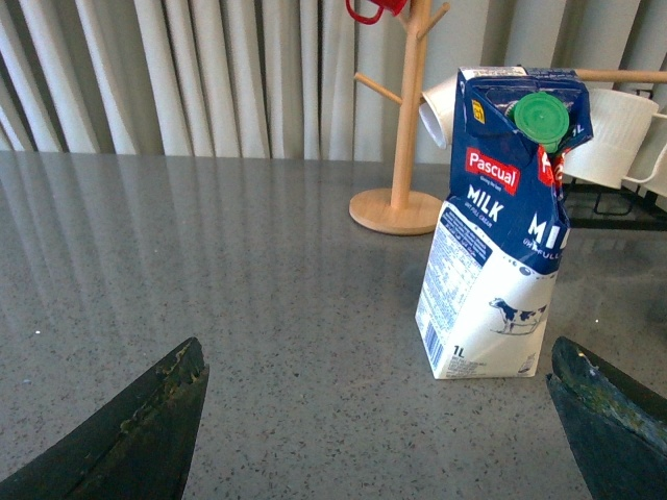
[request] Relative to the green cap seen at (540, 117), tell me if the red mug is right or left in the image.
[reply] left
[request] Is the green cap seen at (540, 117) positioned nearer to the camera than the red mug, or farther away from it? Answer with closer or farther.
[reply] closer
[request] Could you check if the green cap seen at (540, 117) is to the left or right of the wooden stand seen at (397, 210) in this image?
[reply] right
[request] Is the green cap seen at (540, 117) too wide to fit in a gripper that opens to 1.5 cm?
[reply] Yes
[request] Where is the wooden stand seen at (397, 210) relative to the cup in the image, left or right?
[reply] left
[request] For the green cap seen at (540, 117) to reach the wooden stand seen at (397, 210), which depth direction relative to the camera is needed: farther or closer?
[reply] farther
